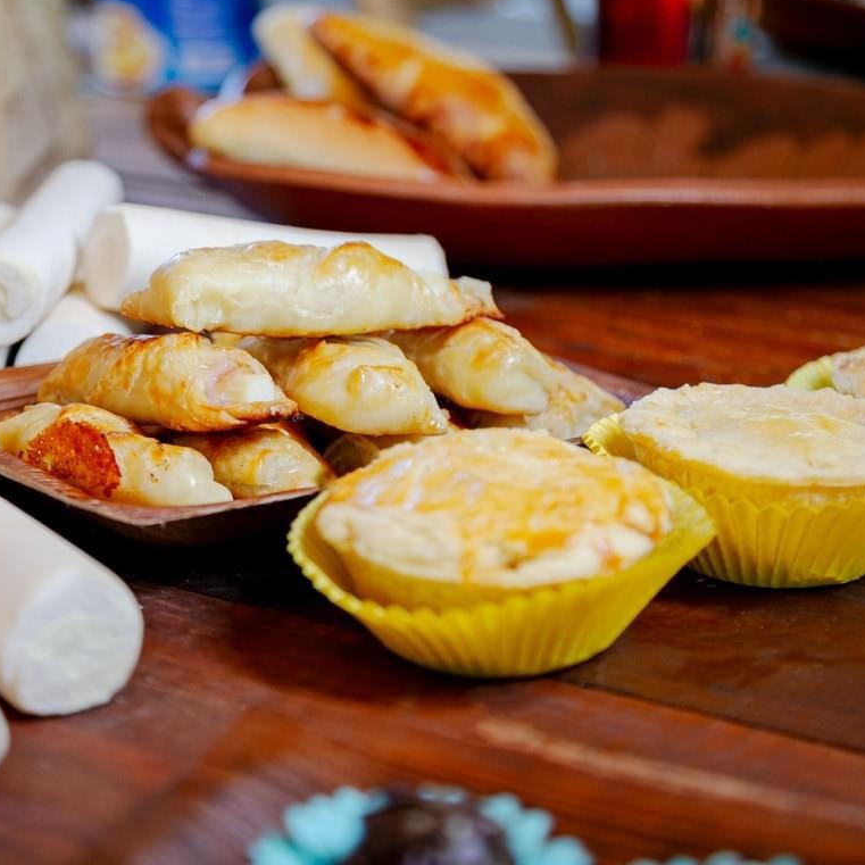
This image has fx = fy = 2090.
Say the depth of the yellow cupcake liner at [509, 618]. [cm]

40.9 centimetres

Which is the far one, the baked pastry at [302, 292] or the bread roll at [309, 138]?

The bread roll

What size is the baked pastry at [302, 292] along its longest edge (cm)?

8.1 centimetres

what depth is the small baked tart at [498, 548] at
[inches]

16.2 inches

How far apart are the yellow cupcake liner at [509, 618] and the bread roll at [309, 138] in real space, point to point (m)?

0.297 metres

